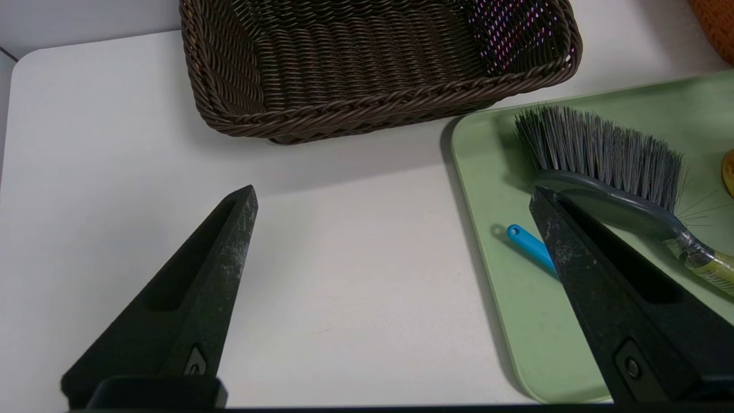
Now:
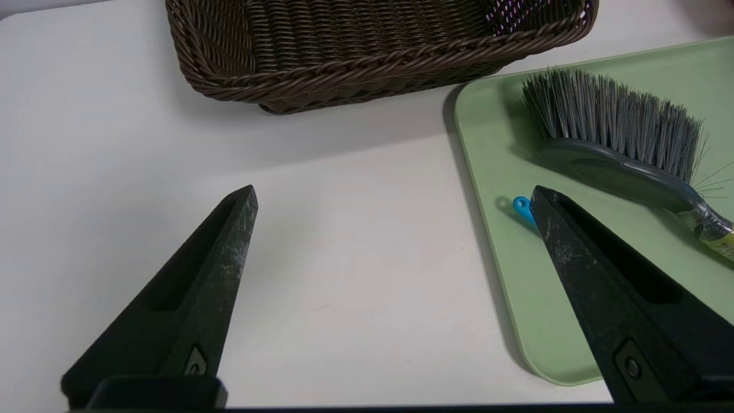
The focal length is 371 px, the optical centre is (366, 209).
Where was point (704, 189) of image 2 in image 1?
[687, 217]
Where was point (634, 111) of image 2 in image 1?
[619, 145]
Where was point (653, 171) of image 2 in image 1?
[638, 201]
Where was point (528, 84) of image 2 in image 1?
[520, 117]
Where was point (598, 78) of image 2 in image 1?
[585, 114]
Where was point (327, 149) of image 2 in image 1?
[330, 178]
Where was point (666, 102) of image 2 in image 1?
[649, 136]
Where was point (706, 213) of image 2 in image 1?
[690, 241]
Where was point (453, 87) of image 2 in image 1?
[450, 119]
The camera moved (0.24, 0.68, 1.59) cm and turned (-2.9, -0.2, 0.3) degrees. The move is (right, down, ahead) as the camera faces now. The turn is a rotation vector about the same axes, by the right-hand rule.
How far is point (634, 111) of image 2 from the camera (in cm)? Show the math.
Match in image 1: (619, 145)
Lens distortion: small
Corrected for the turn = (619, 145) rotated by (2.9, 0.2, -0.3) degrees = (623, 124)
Shift in y = 124 - 111 = 13 px
Pixels from centre = 124 - 209 = -85 px
Depth = (focal length · move down - pixels from centre · move ahead) / shift = (371 · 0.68 - (-85) · 1.59) / 13 = (252.28 - (-135.15)) / 13 = 387.43 / 13 = 29.8 cm
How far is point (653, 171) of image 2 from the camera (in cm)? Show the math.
Match in image 1: (638, 201)
Lens distortion: small
Corrected for the turn = (638, 201) rotated by (2.9, 0.2, -0.3) degrees = (641, 181)
Shift in x = 641 - 653 = -12 px
Pixels from centre = 641 - 366 = 275 px
Depth = (focal length · move right - pixels from centre · move ahead) / shift = (371 · 0.24 - 275 · 1.59) / (-12) = (89.04 - 437.25) / (-12) = -348.21 / (-12) = 29.0 cm
